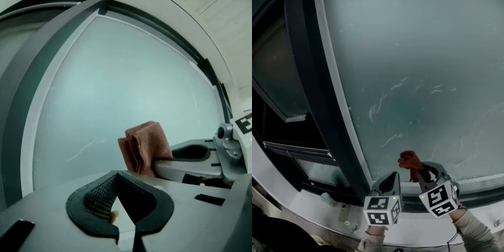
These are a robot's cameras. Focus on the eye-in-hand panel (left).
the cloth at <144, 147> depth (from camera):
12 centimetres.
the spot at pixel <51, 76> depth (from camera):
20 centimetres.
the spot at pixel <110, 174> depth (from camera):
10 centimetres.
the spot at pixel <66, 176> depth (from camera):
19 centimetres.
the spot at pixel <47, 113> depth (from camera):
19 centimetres.
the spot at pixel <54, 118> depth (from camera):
20 centimetres.
